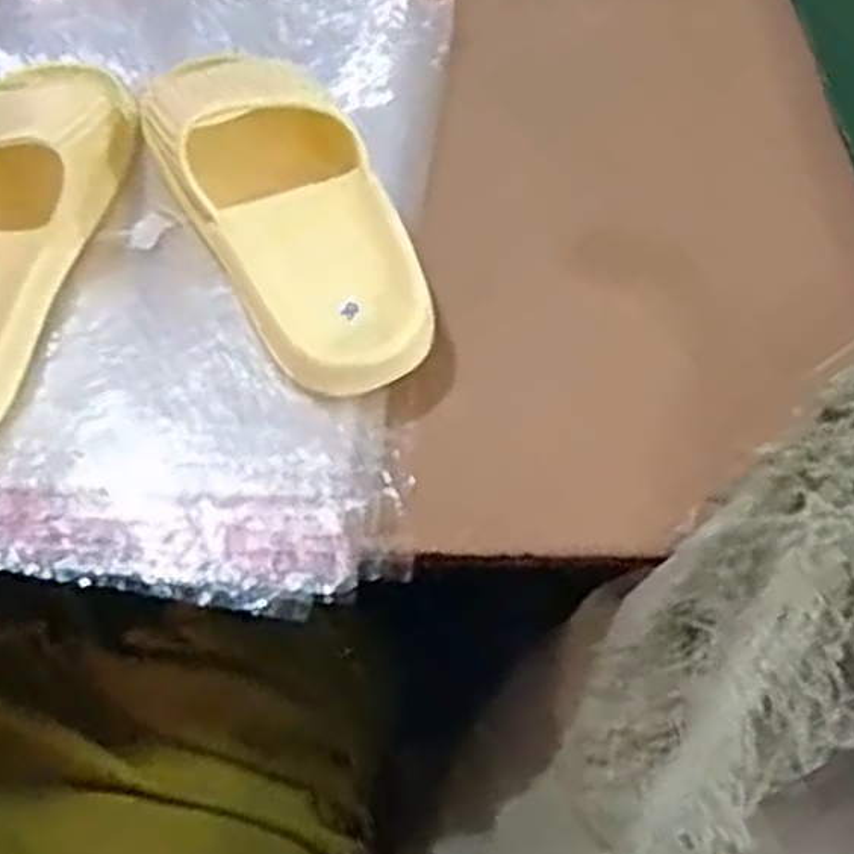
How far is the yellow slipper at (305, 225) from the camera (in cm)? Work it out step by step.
Opposite edges: (201, 59), (396, 383)
Physical span parallel to the image plane ≈ 19.0 cm
Span in the image = √((396 − 201)² + (383 − 59)²) = 378 px
Focal length ≈ 1150 px
Distance = focal length × physical span ÷ span in the image = 1150 × 19.0 ÷ 378 = 57.8 cm
